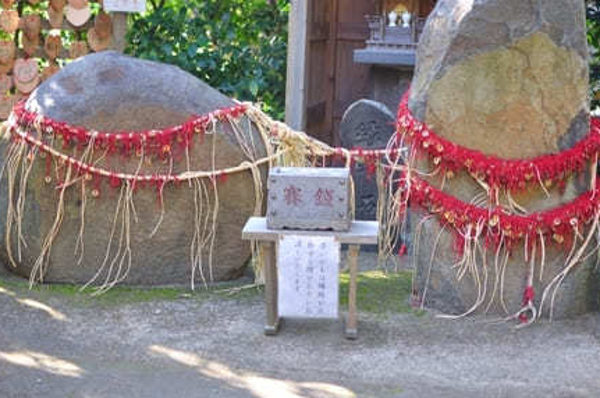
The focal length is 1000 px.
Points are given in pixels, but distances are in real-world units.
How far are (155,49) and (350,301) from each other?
384 cm

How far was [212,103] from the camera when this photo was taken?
5.29 m

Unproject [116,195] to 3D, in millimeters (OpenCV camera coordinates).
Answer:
(-948, -18, 5157)

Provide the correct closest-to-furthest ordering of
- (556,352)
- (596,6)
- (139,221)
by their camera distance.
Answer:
(556,352) → (139,221) → (596,6)

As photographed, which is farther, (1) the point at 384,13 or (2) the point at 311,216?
(1) the point at 384,13

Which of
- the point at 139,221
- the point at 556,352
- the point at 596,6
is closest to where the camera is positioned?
the point at 556,352

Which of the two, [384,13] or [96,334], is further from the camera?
[384,13]

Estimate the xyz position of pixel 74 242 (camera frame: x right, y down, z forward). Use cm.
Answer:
(-117, 23, 520)

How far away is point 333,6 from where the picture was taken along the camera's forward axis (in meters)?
7.74

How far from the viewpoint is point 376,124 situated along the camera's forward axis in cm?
599

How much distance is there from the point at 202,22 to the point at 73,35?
3.85 ft

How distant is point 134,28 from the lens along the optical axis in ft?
26.0

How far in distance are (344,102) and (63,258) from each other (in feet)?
10.9

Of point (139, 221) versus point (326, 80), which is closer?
point (139, 221)

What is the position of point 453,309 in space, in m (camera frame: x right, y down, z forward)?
(0.74, 0.53, 4.86)

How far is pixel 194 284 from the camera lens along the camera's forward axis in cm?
527

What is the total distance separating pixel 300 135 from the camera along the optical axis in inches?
214

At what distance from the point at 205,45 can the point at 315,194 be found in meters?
3.47

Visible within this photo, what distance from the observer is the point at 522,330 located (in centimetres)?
466

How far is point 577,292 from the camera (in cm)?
482

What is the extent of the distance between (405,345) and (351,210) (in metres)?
0.72

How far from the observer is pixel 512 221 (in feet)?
15.4

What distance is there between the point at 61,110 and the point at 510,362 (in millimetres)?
2576
